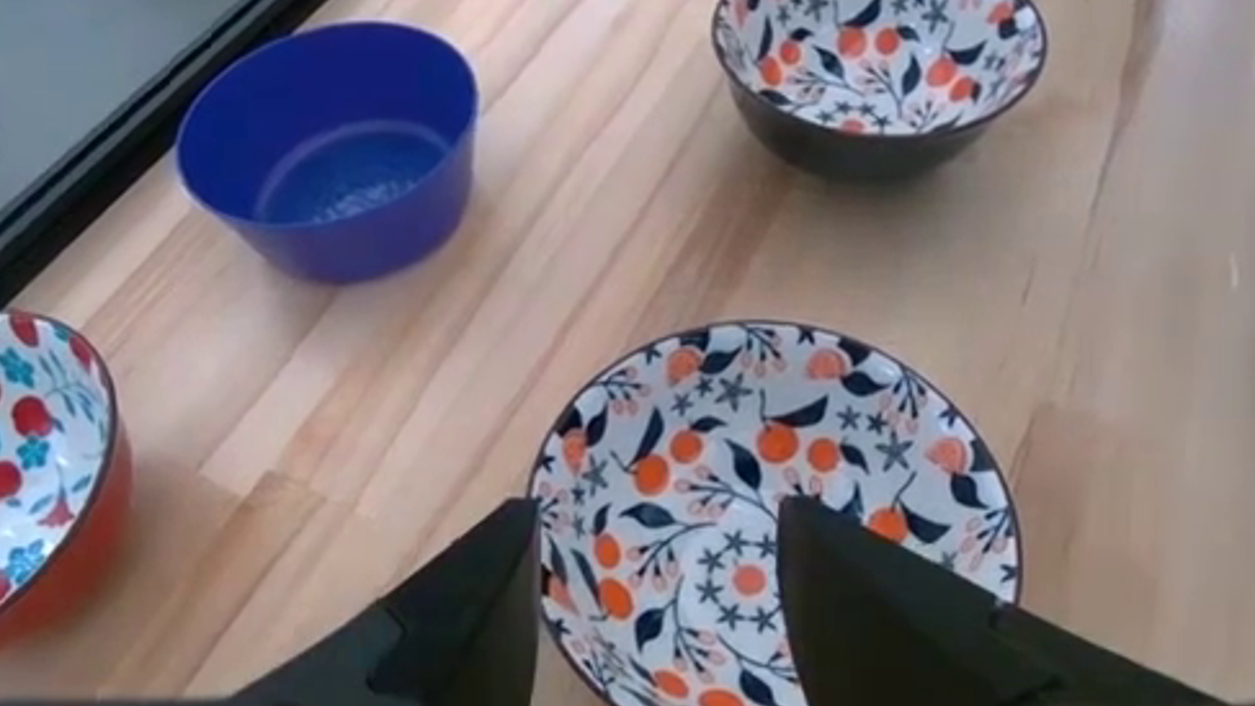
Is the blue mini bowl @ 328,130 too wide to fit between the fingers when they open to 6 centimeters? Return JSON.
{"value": true}
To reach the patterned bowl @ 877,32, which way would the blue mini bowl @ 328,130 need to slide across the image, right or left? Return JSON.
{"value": "right"}
